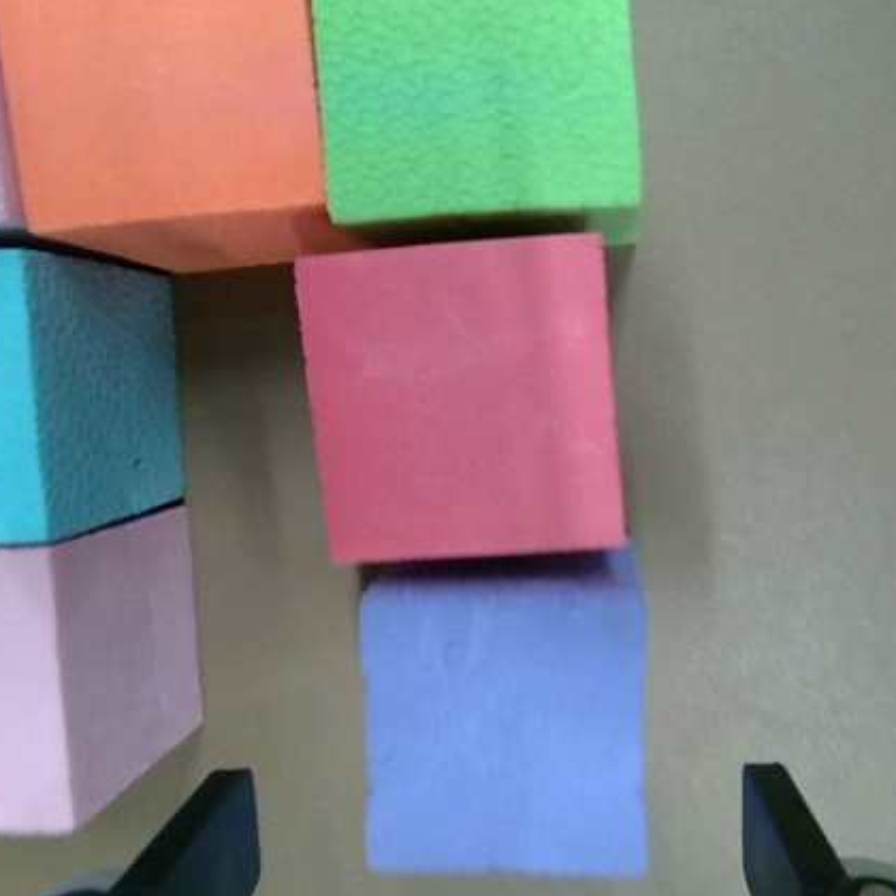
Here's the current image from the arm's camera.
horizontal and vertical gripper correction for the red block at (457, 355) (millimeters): left 7, up 83
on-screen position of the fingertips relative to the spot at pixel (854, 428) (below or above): below
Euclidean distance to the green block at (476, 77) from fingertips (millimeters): 132
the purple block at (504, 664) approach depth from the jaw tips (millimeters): 5
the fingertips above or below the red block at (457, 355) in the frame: below
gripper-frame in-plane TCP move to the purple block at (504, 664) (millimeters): right 1, up 21
